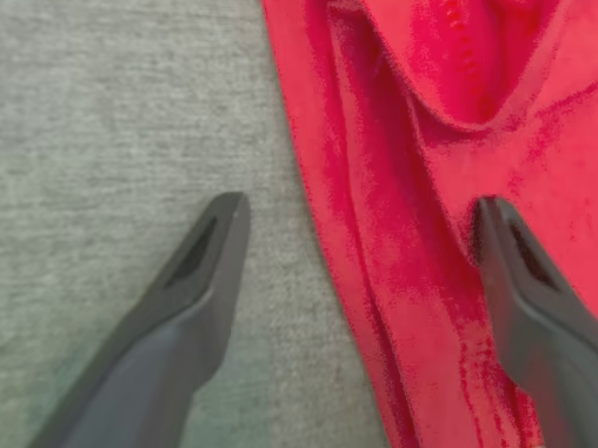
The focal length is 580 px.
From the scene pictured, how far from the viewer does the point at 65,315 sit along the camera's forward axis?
0.091 meters

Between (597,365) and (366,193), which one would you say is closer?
(597,365)

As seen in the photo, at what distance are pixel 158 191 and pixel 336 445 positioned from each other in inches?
2.15

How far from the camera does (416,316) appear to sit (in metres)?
0.105

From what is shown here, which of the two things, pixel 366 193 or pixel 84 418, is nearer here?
pixel 84 418

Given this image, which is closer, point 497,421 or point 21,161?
point 21,161

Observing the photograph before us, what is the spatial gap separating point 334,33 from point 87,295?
0.201 feet

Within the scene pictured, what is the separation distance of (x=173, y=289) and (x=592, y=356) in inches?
2.21

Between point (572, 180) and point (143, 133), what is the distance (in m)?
0.085

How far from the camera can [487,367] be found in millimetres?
109

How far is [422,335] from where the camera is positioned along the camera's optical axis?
0.106 m

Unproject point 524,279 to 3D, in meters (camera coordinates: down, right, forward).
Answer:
(0.008, 0.033, 0.081)

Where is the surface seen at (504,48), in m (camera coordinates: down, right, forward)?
(-0.033, 0.039, 0.102)

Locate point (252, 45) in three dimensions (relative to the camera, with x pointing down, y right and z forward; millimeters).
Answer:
(-32, -8, 101)

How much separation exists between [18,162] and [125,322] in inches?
1.26

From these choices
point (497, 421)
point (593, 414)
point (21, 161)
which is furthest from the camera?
point (497, 421)

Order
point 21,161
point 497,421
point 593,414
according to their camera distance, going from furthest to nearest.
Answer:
point 497,421 → point 21,161 → point 593,414

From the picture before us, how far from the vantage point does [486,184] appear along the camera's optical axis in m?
0.105

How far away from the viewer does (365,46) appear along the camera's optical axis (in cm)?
10.4

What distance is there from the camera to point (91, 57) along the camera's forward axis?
0.306 ft

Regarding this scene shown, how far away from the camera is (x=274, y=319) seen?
0.101 metres

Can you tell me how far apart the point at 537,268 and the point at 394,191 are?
3.1 centimetres

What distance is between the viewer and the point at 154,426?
7.3cm
